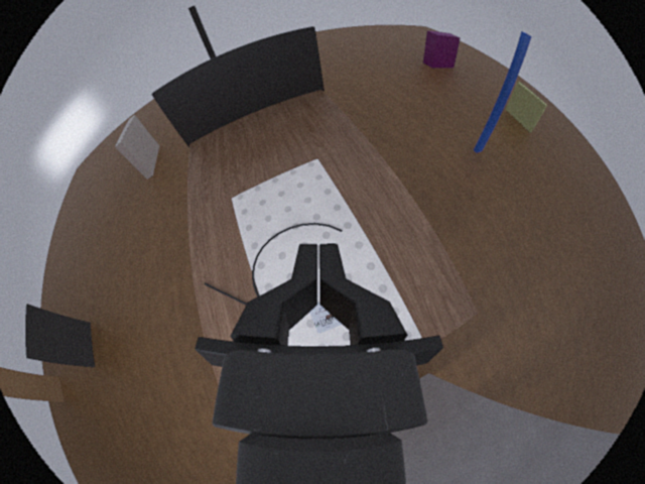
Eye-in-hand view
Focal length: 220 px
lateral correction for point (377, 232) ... right
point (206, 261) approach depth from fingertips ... 24.5cm
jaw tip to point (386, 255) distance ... 32.4cm
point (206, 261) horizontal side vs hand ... left
